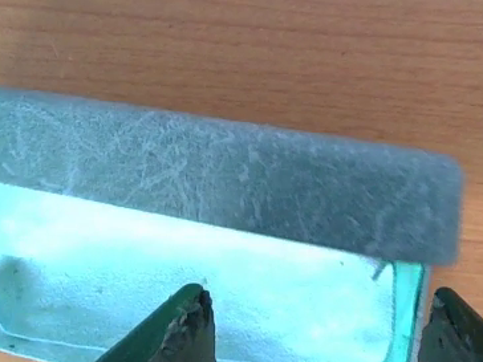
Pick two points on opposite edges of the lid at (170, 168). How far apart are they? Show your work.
True span ~ 1.7 cm
Edges: (163, 214), (180, 113)
Apparent span = sqrt((180 - 163)**2 + (214 - 113)**2) = 102 px
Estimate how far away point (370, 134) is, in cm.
16.3
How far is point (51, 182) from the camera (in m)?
0.09
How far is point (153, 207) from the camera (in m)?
0.09
